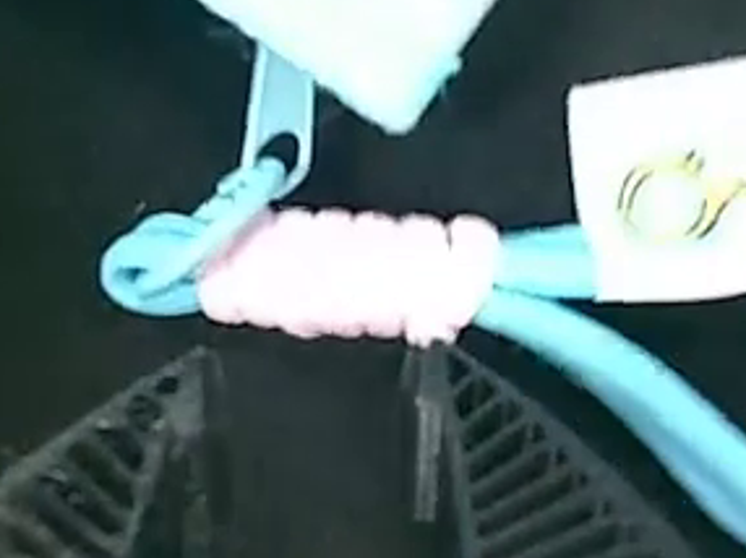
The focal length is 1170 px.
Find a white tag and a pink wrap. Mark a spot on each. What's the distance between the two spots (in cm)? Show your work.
White tag: at (697, 178), depth ≈ 14.7 cm
Pink wrap: at (340, 275), depth ≈ 14.3 cm
Offset across the image ≈ 4.6 cm
Depth offset = 14.7 − 14.3 = 0.4 cm
Total distance = √(offset across the image² + depth offset²) = √(4.6² + 0.4²) = 4.6 cm
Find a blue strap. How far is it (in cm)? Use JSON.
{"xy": [702, 452], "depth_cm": 14.4}
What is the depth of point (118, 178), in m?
0.156
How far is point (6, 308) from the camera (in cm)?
15.8
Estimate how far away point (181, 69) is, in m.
0.154
